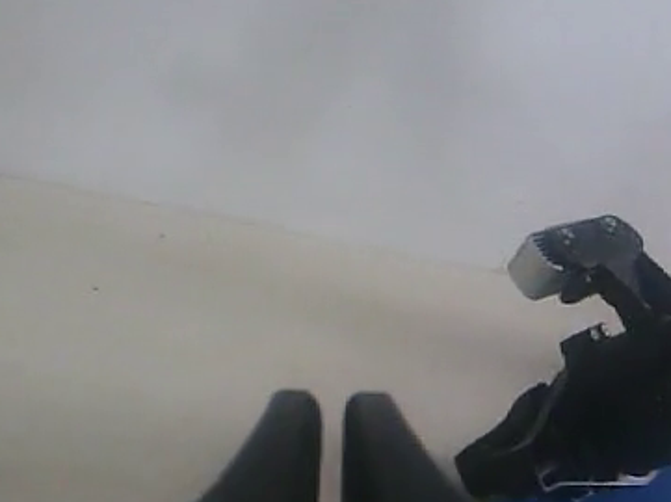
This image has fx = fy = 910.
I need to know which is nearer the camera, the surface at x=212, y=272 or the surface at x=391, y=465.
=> the surface at x=391, y=465
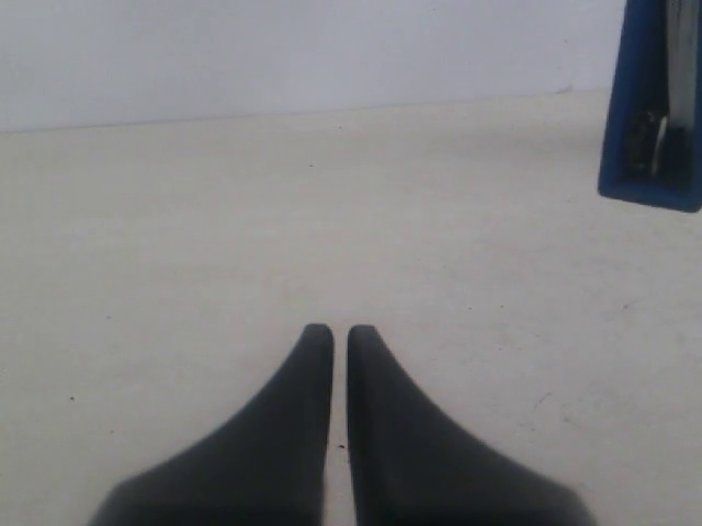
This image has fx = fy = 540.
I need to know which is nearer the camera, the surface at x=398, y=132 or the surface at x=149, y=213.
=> the surface at x=149, y=213
